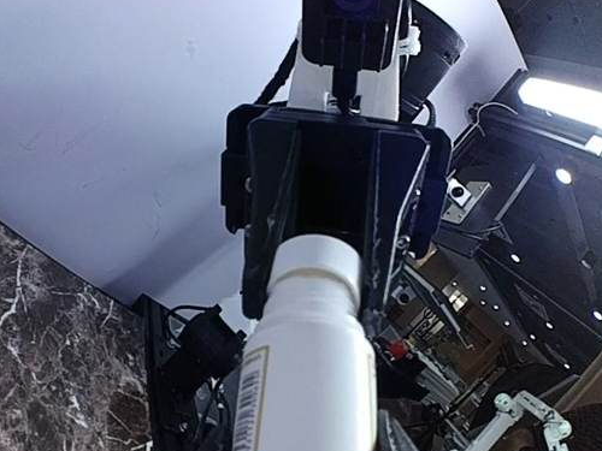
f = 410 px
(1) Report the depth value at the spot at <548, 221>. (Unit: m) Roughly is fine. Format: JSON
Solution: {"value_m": 4.13}
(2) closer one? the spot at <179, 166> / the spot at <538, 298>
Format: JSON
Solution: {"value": "spot at <179, 166>"}
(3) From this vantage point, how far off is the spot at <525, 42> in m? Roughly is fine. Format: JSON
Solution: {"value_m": 2.47}
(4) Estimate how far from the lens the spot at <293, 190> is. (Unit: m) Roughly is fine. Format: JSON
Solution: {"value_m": 0.14}
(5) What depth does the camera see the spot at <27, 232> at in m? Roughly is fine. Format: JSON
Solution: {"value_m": 0.61}
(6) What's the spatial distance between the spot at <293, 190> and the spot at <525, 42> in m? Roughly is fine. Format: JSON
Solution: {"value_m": 3.13}
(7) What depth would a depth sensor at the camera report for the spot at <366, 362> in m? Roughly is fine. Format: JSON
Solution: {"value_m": 0.09}
